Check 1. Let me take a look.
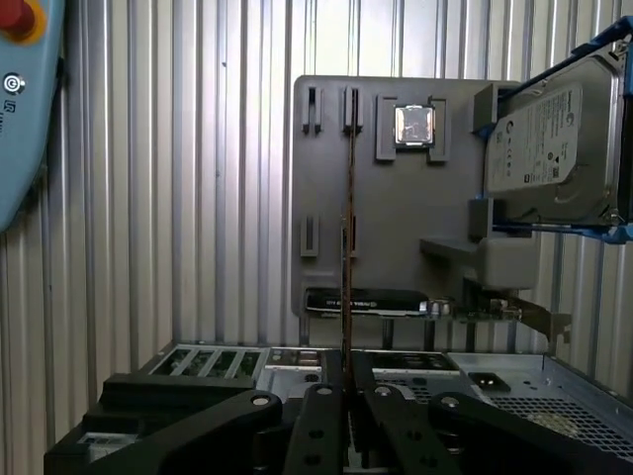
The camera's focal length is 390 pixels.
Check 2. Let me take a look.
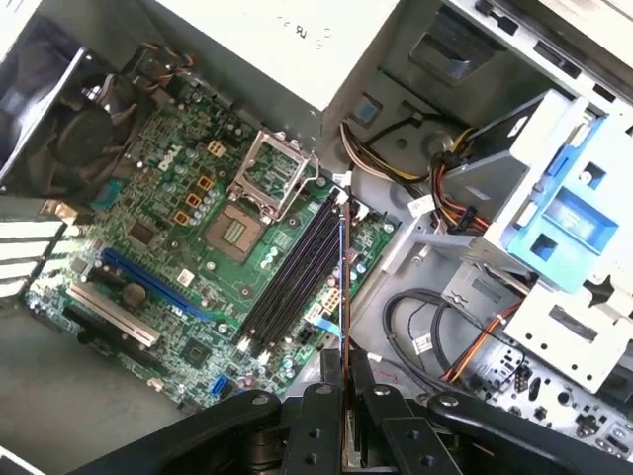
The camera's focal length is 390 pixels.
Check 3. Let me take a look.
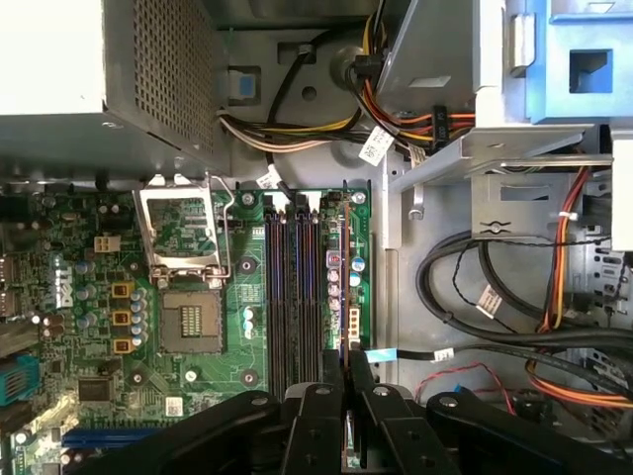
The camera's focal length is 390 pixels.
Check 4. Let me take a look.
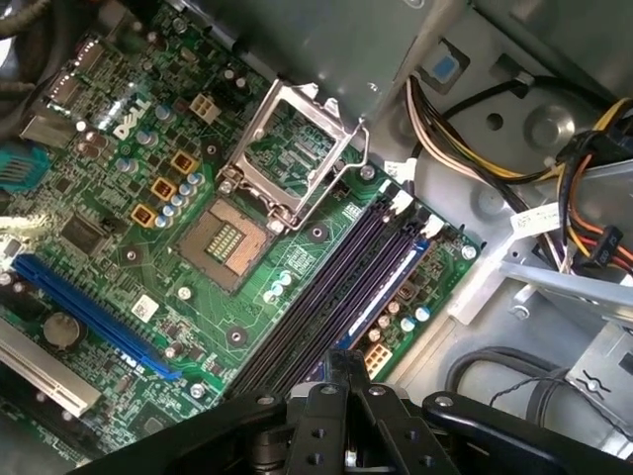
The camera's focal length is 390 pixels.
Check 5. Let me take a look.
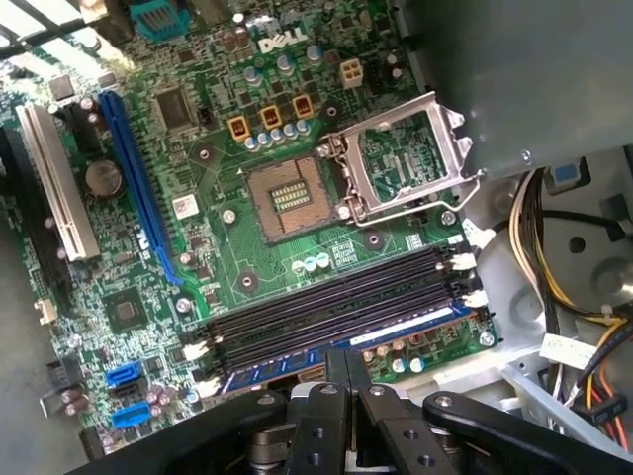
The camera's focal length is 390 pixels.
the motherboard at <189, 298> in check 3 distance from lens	26 centimeters.
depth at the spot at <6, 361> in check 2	28 centimeters.
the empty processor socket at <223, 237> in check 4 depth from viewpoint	22 centimeters.
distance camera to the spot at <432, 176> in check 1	35 centimeters.
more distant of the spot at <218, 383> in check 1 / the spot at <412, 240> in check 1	The spot at <412, 240> in check 1.
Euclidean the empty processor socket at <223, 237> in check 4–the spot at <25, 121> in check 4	11 centimeters.
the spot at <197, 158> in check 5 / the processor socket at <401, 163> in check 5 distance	11 centimeters.
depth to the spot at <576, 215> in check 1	23 centimeters.
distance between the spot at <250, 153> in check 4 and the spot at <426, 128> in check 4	10 centimeters.
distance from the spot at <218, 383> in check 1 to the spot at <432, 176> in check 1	24 centimeters.
